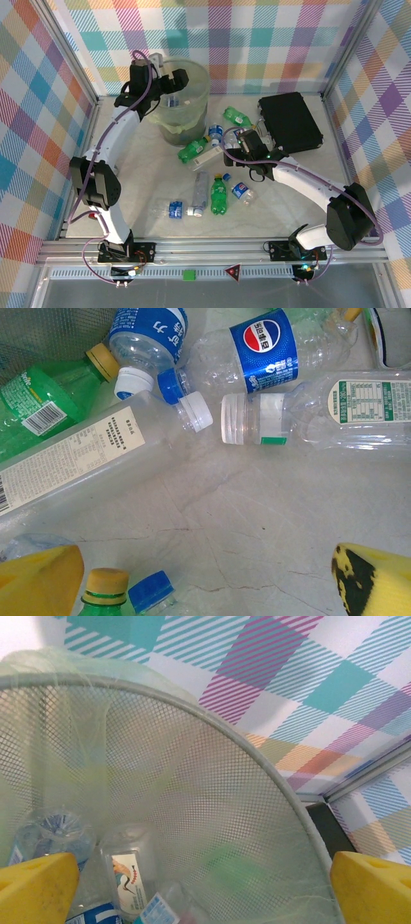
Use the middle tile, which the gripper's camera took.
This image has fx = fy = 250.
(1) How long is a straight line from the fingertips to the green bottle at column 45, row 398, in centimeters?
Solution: 19.2 cm.
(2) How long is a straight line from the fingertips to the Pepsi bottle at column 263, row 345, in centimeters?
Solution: 16.0 cm.
